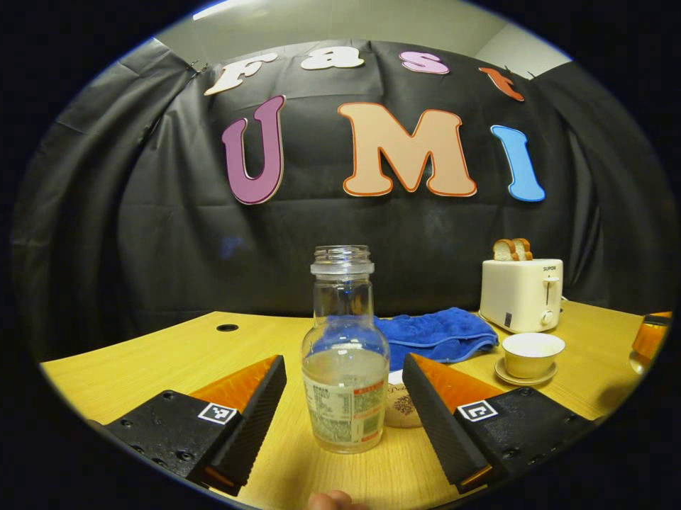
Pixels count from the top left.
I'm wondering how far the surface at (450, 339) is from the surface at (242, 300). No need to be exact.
55 cm
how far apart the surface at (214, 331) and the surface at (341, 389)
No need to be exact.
I get 48 cm.
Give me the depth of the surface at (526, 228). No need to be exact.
I'd say 47 cm.
